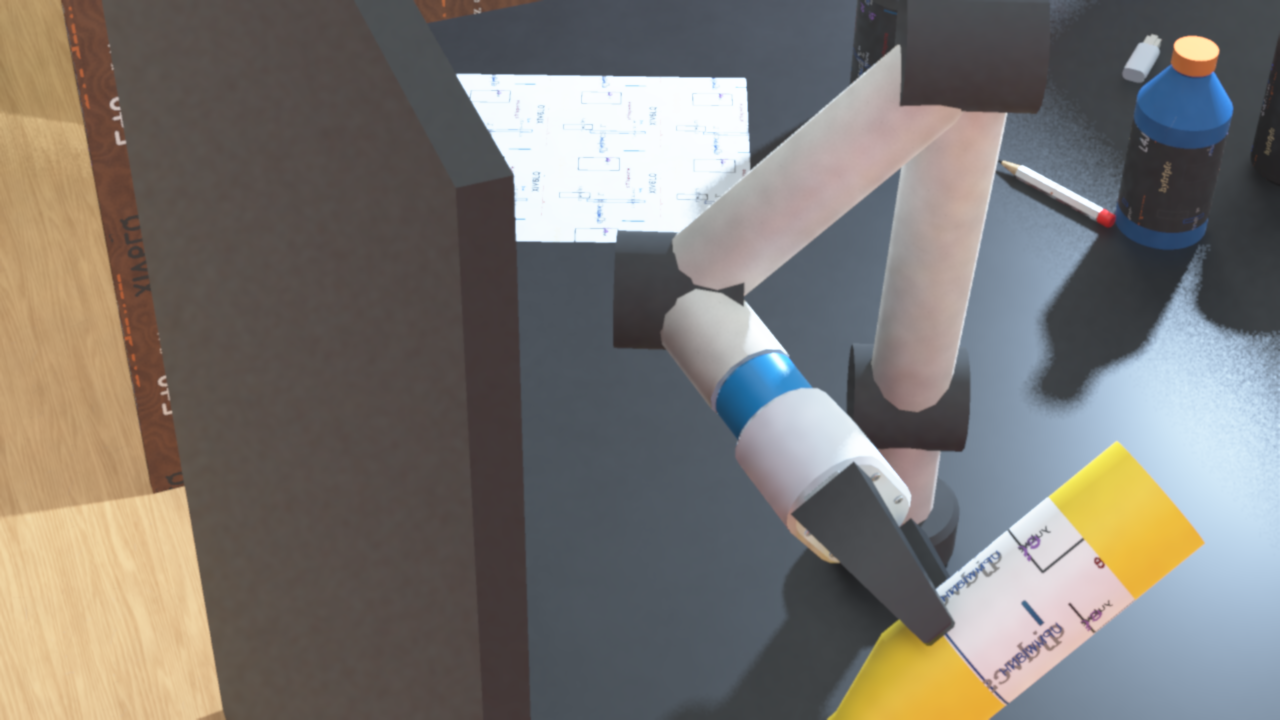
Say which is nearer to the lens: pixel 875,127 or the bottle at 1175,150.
Pixel 875,127
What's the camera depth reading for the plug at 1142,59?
1.77 m
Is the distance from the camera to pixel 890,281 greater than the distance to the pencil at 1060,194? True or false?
False
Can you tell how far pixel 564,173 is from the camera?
1.66 m
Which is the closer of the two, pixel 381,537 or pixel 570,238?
Pixel 381,537
